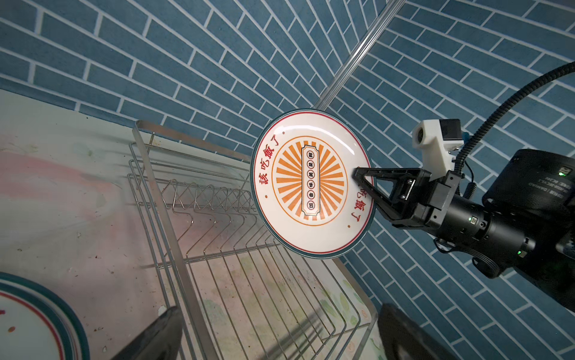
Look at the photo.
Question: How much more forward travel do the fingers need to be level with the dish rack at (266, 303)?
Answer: That'd be 183 mm.

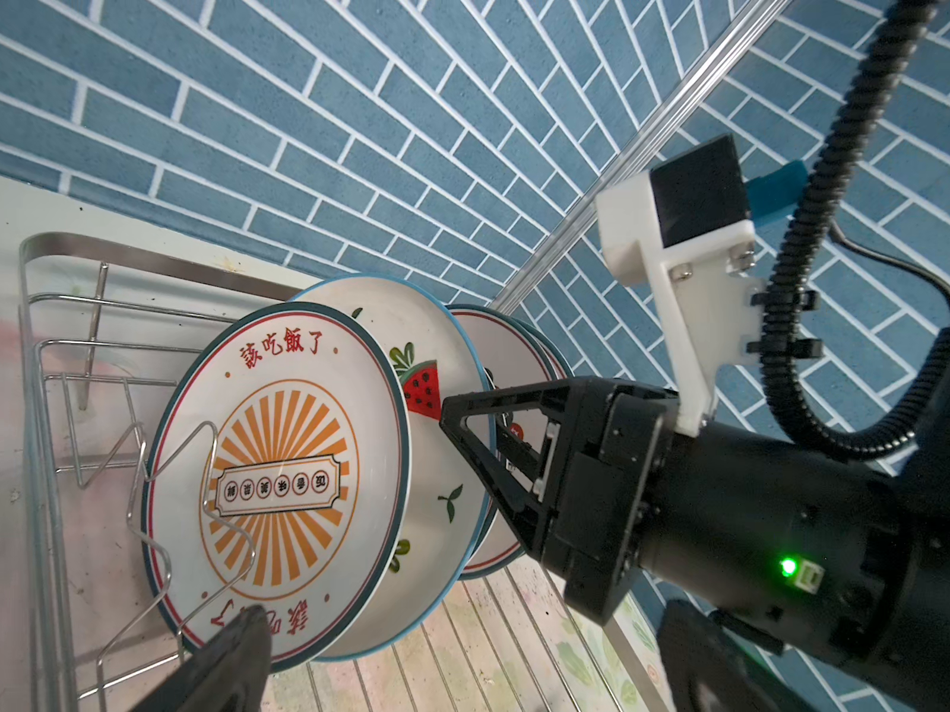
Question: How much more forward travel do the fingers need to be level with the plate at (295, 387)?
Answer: That'd be 152 mm.

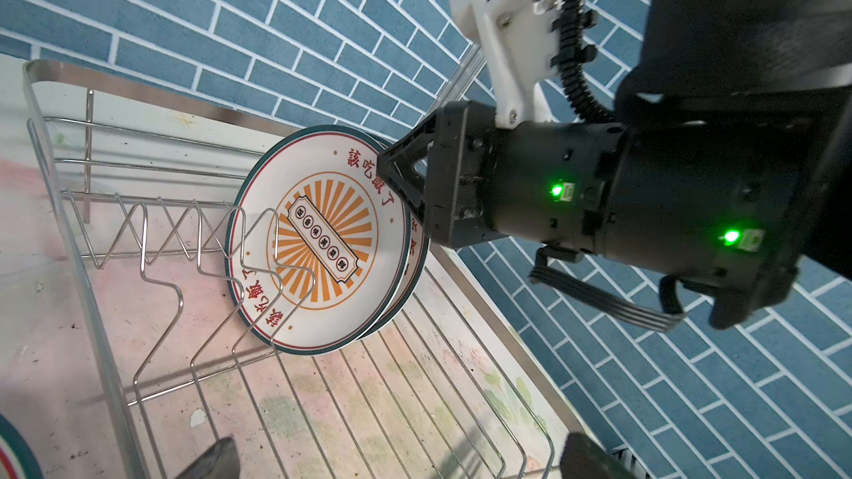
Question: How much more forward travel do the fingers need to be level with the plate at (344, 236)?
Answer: That'd be 196 mm.

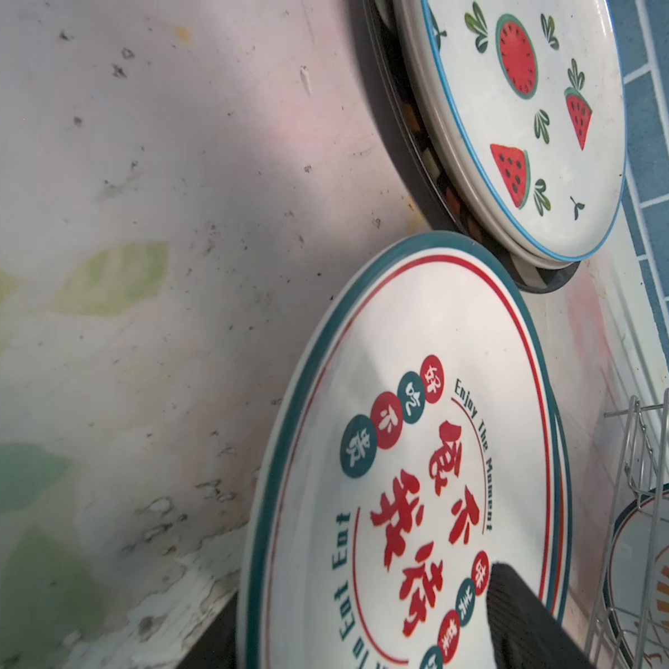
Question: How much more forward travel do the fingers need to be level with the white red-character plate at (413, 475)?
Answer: That'd be 56 mm.

